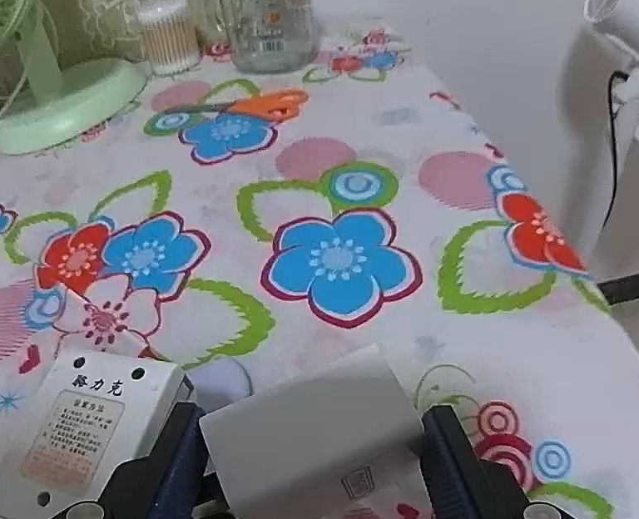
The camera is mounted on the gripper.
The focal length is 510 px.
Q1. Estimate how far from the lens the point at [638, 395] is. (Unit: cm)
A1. The camera is 18.8 centimetres from the point at [638, 395].

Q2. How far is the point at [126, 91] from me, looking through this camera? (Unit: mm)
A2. Looks like 462 millimetres.

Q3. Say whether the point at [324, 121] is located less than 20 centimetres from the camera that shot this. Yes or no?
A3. no

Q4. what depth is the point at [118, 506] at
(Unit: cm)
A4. I'd estimate 7.6 centimetres.

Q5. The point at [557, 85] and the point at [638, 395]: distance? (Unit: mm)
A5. ~611 millimetres

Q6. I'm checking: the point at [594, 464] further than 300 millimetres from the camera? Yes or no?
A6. no

